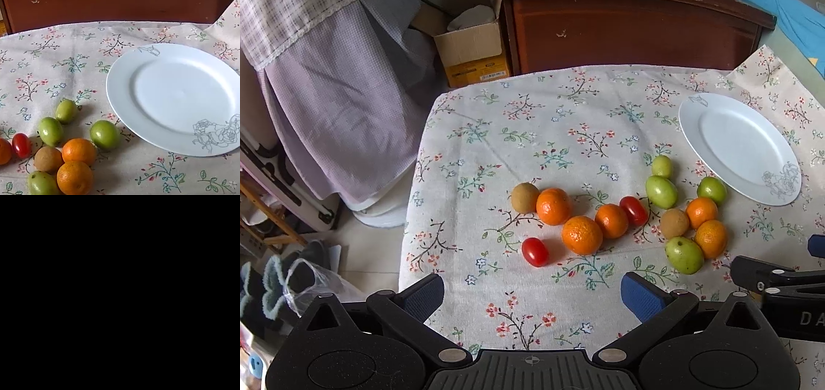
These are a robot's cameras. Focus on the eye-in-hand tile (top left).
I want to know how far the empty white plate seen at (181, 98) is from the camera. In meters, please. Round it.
Close to 0.30 meters.
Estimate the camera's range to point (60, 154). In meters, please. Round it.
The depth is 0.22 meters.
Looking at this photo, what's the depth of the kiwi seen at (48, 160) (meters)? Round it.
Estimated at 0.21 meters.
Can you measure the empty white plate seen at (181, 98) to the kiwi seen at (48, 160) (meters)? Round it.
I'd say 0.18 meters.
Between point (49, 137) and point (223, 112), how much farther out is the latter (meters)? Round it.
It's 0.05 meters deeper.
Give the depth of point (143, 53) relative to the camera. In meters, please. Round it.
Maybe 0.35 meters.
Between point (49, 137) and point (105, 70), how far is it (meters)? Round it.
It's about 0.14 meters.
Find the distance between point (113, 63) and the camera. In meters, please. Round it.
About 0.32 meters.
